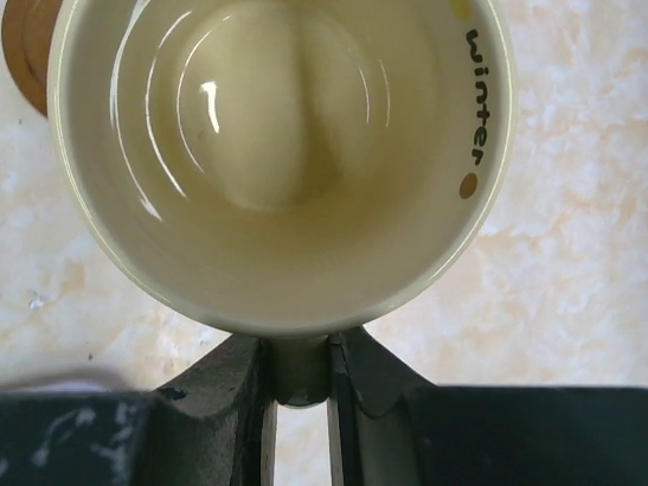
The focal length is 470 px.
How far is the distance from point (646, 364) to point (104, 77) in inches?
16.25

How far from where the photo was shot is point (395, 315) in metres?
0.317

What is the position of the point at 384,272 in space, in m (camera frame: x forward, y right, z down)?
(0.103, 0.013, 0.006)

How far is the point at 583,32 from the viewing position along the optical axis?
323 millimetres

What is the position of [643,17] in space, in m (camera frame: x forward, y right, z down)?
(0.330, 0.230, -0.162)

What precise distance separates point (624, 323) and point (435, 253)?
330 mm

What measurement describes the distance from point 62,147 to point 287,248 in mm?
56

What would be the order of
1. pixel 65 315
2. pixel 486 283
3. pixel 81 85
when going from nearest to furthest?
pixel 81 85 < pixel 65 315 < pixel 486 283

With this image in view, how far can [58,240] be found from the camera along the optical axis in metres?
0.271

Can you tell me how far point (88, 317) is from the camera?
279mm

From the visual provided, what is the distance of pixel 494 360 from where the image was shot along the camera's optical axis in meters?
0.334

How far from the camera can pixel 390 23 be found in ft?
0.380

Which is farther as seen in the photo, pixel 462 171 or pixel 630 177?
pixel 630 177

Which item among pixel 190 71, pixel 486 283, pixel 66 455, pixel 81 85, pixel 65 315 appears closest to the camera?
pixel 66 455

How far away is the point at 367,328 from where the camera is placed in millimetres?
314

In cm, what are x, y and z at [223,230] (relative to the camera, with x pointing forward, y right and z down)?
(12.3, -2.7, -0.3)

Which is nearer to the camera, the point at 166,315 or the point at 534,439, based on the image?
the point at 534,439

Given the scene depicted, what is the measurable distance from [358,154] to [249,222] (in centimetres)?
3.7

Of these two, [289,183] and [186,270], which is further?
[289,183]

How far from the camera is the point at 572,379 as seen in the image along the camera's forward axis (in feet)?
1.136

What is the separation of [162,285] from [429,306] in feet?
0.830

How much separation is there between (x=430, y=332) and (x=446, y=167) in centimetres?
23.4

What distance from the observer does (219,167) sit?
0.441 ft
